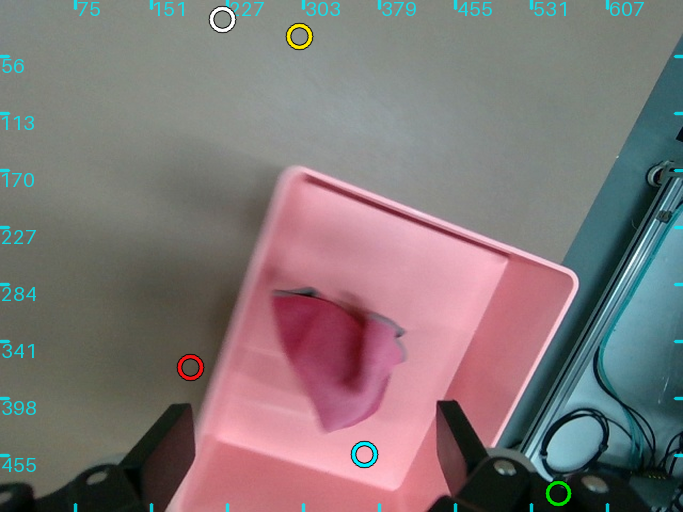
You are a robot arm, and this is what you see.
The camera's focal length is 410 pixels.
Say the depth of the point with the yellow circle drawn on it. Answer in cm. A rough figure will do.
36
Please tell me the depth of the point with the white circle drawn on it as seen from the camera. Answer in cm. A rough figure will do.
35
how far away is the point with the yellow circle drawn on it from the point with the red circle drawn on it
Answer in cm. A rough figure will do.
33
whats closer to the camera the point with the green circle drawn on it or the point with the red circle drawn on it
point with the green circle drawn on it
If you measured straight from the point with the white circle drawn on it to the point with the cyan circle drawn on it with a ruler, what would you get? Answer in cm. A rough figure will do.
45
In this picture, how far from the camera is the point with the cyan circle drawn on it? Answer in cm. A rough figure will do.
45
